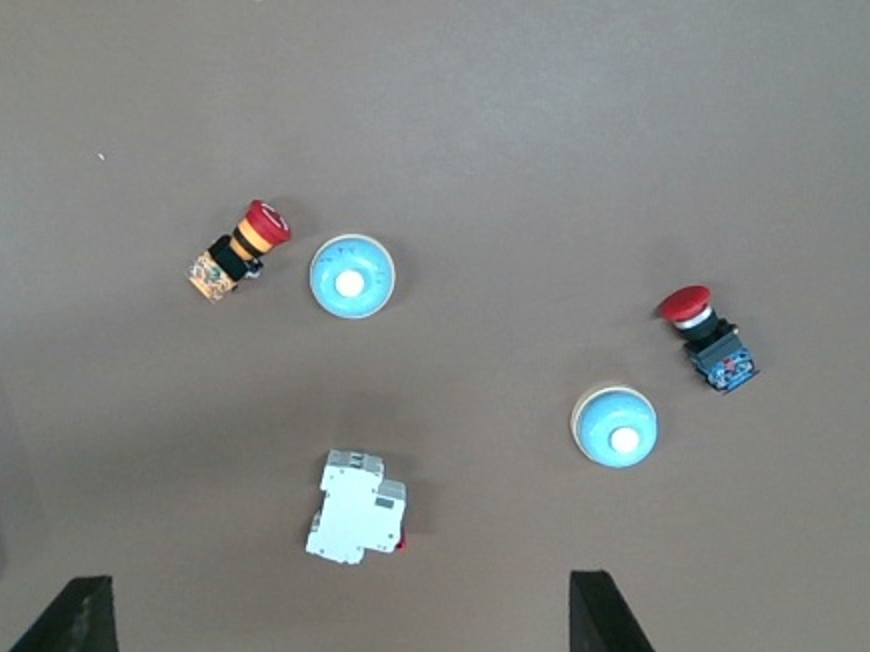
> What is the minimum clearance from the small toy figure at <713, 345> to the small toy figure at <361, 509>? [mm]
232 millimetres
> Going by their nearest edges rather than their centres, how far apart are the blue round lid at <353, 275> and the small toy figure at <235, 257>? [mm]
23 millimetres
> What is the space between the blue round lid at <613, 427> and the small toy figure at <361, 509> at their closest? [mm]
134 millimetres
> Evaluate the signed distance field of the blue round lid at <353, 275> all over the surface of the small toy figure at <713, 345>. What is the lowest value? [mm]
199 millimetres
